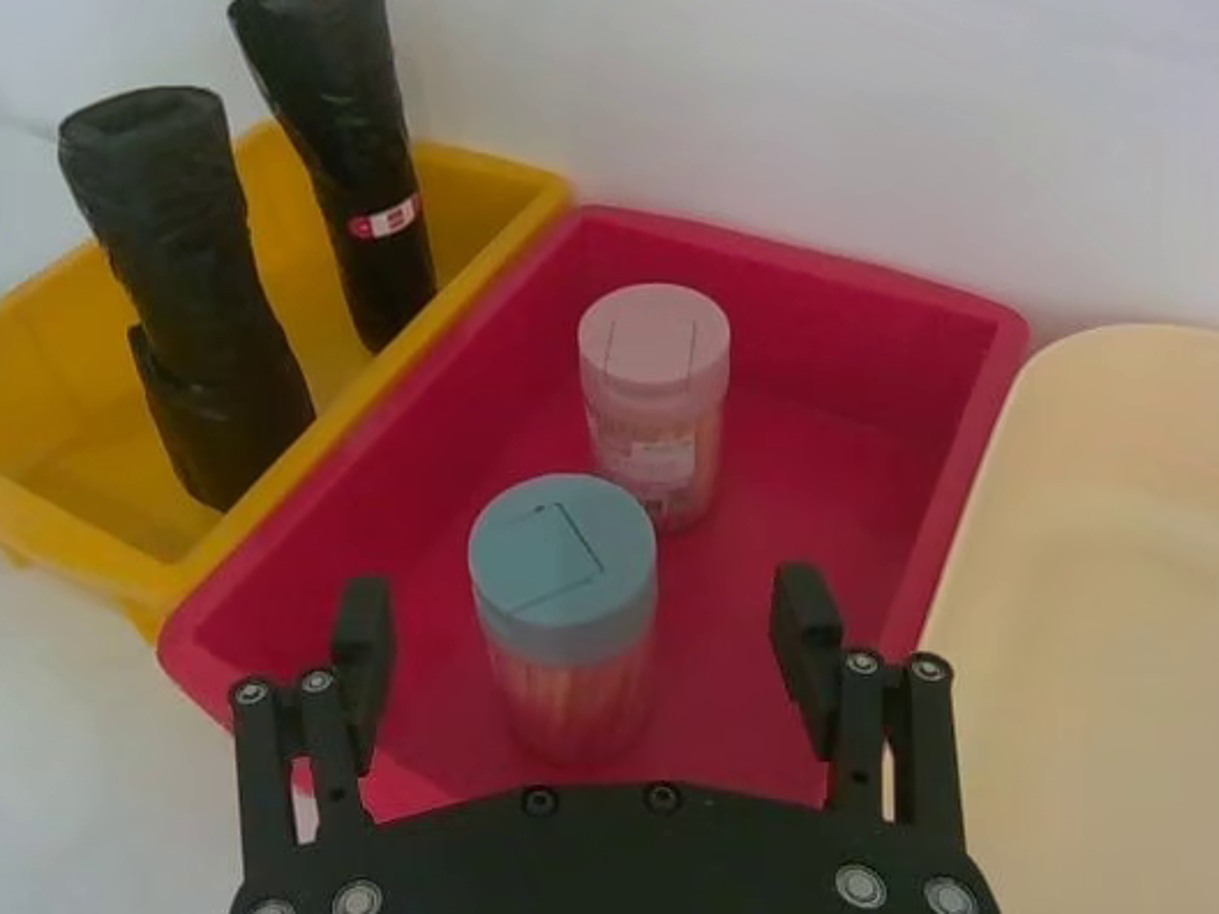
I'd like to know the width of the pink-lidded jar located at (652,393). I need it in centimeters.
About 4.5cm across.
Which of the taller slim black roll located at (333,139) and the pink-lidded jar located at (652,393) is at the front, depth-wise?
Looks like the pink-lidded jar.
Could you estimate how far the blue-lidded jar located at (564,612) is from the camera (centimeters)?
Estimated at 22.2cm.
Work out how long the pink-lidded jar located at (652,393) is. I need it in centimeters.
around 8.0cm
